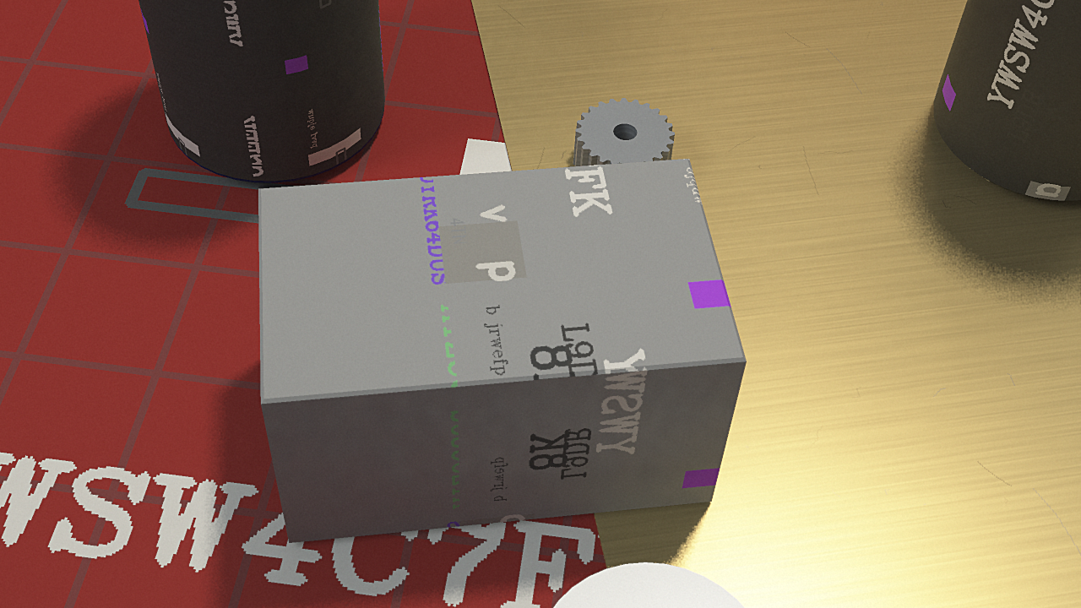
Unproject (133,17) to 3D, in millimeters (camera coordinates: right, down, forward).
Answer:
(-149, -105, 516)

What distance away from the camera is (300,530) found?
37.5cm

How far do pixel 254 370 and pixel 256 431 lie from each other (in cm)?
2.2

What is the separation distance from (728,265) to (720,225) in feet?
0.056

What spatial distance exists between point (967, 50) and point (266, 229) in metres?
0.236

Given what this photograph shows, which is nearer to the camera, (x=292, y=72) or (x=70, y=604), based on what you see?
(x=70, y=604)

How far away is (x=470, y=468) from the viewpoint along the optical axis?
0.363 meters

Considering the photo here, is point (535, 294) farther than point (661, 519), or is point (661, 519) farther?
point (661, 519)

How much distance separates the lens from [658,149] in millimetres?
459

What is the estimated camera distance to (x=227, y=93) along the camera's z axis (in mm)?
431

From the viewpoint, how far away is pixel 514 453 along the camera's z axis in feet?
1.181

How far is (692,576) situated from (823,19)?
25.5 centimetres

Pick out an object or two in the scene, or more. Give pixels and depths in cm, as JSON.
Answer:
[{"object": "box", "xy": [492, 347], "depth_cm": 34.1}]

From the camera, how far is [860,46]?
519mm

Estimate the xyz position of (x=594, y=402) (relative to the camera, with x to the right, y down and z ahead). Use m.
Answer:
(0.013, 0.024, 0.347)

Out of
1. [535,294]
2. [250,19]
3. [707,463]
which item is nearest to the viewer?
[535,294]

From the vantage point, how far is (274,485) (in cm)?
39.3

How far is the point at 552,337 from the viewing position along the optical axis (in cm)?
34.4
